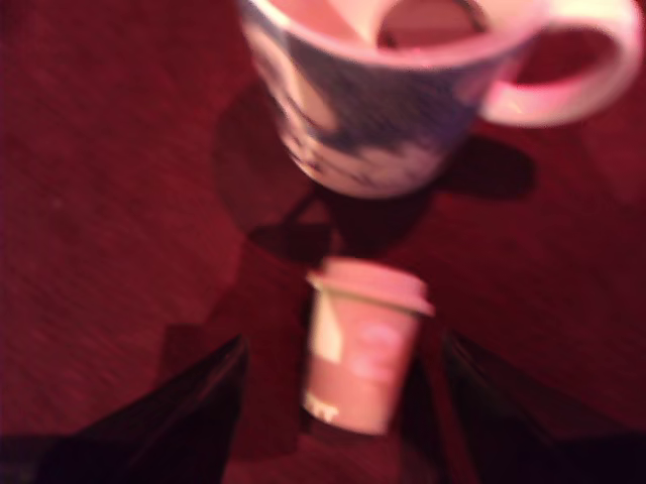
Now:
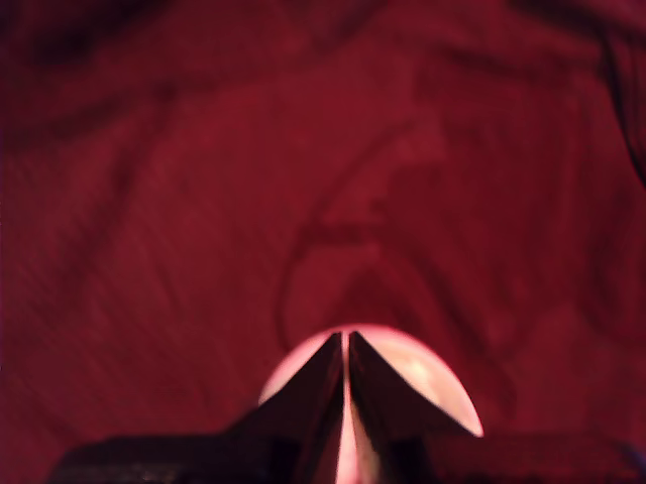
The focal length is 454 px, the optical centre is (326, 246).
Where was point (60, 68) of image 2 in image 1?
out of view
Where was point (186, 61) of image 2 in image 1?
out of view
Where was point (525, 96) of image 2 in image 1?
out of view
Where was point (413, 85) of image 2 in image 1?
out of view
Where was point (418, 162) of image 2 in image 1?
out of view
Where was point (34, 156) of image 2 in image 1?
out of view
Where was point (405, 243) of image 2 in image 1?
out of view
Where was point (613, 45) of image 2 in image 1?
out of view
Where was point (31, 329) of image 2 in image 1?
out of view
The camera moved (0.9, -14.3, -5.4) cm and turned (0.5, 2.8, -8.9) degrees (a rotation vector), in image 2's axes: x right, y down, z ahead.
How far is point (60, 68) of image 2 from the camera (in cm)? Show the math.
In image 1: out of view, so can't triangulate
Depth ≈ 26.0 cm
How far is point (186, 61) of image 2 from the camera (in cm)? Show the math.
In image 1: out of view, so can't triangulate
Depth ≈ 27.6 cm
